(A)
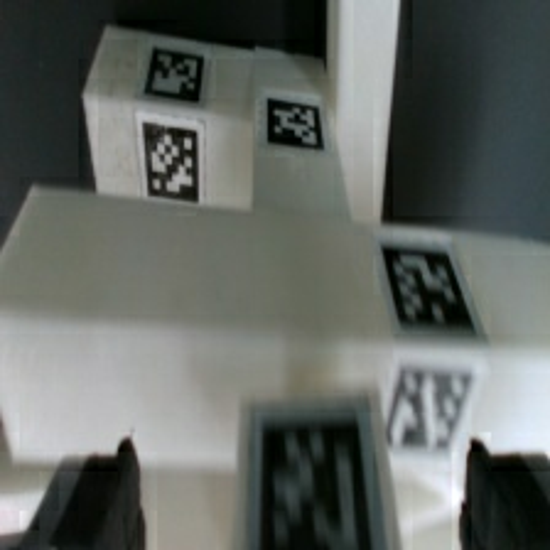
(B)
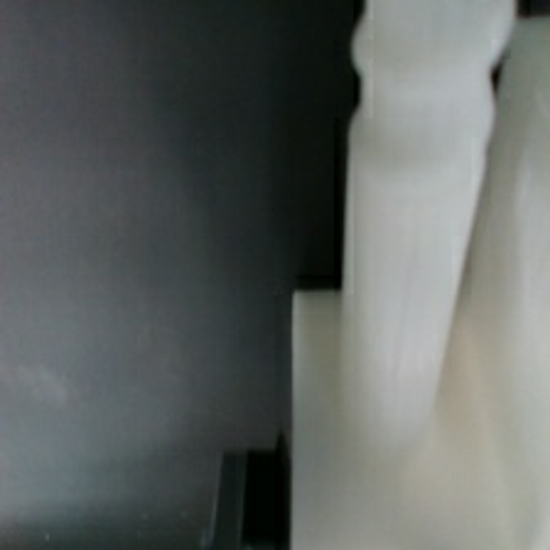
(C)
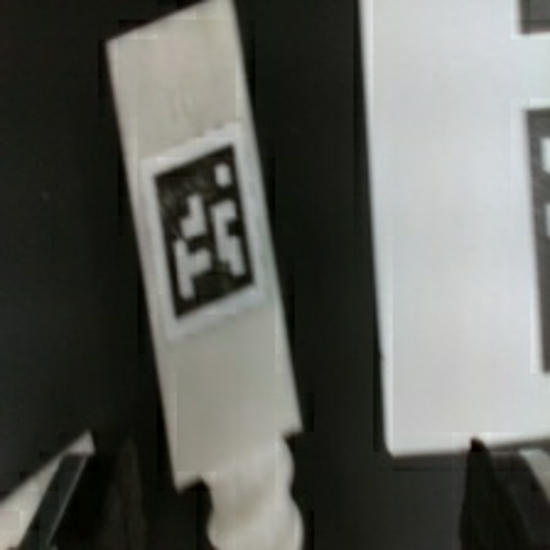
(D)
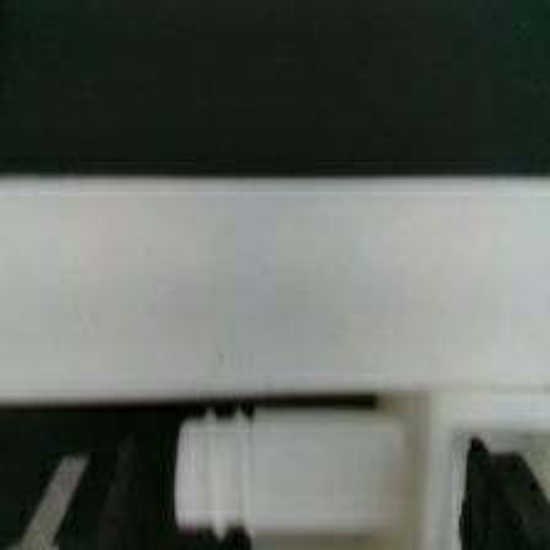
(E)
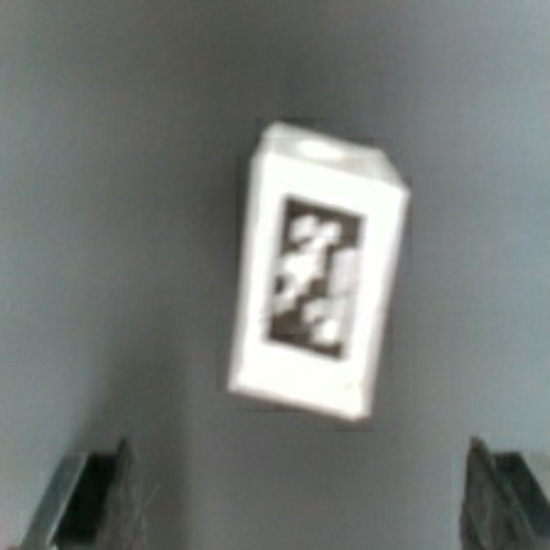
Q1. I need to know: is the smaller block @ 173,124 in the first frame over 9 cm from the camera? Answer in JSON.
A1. {"result": true}

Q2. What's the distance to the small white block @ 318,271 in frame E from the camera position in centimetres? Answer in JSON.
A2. {"result_cm": 8.7}

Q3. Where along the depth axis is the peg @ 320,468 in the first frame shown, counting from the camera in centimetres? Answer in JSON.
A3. {"result_cm": 8.0}

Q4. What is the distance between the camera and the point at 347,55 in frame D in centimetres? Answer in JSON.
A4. {"result_cm": 9.3}

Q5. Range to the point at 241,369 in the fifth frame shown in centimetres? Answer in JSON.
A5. {"result_cm": 9.1}

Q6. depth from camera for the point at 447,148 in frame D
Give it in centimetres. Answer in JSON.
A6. {"result_cm": 9.7}

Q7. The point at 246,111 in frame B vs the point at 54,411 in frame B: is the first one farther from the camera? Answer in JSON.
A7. {"result": false}

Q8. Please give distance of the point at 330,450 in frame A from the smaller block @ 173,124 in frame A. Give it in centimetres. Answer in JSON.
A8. {"result_cm": 9.9}

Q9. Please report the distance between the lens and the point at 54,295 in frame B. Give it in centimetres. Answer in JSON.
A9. {"result_cm": 8.3}

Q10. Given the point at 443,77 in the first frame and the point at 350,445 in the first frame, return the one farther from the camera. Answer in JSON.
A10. {"result": "point at 443,77 in the first frame"}

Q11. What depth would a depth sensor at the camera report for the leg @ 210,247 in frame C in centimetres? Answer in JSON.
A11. {"result_cm": 9.3}

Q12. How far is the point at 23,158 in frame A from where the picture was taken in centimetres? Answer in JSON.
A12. {"result_cm": 18.5}

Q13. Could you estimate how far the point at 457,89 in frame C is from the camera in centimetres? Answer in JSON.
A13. {"result_cm": 12.6}

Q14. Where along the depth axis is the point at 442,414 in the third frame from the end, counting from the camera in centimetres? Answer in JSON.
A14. {"result_cm": 12.3}

